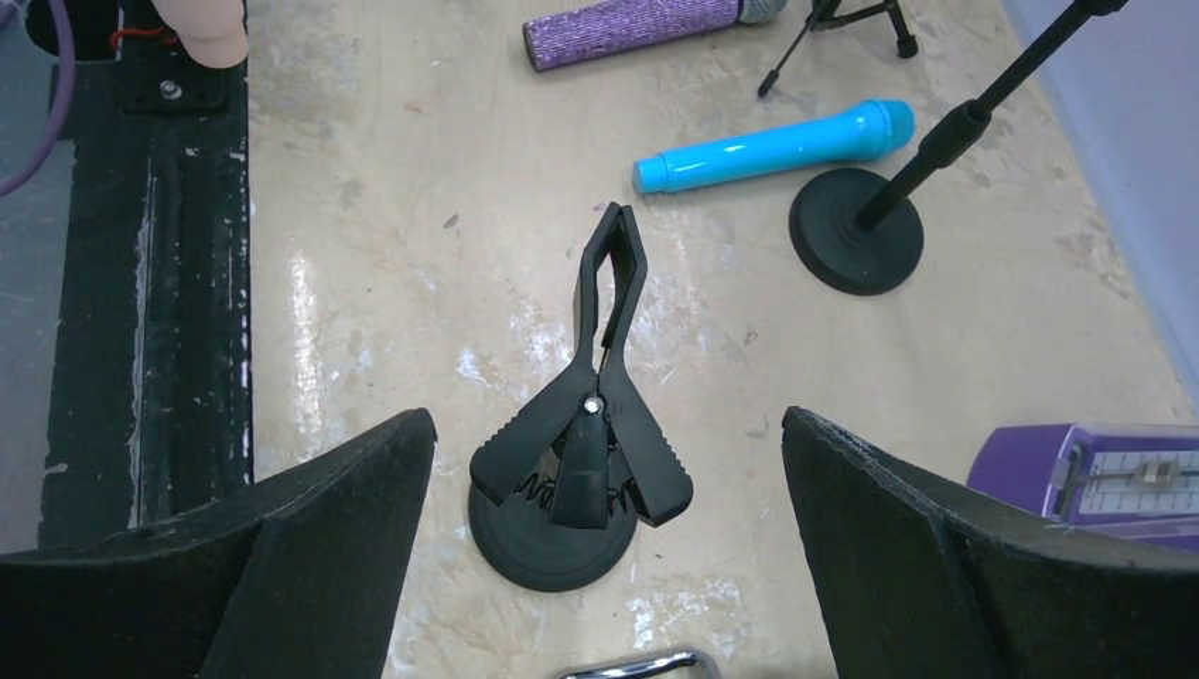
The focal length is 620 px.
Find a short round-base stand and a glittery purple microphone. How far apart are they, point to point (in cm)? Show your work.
Short round-base stand: pixel (863, 260), depth ≈ 47.3 cm
Glittery purple microphone: pixel (618, 34), depth ≈ 49.7 cm
Offset in the image plane ≈ 26.6 cm
Depth offset = 49.7 − 47.3 = 2.4 cm
Distance = √(offset in the image plane² + depth offset²) = √(26.6² + 2.4²) = 26.7 cm
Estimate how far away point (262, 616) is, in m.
0.080
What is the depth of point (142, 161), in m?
0.433
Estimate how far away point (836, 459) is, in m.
0.114
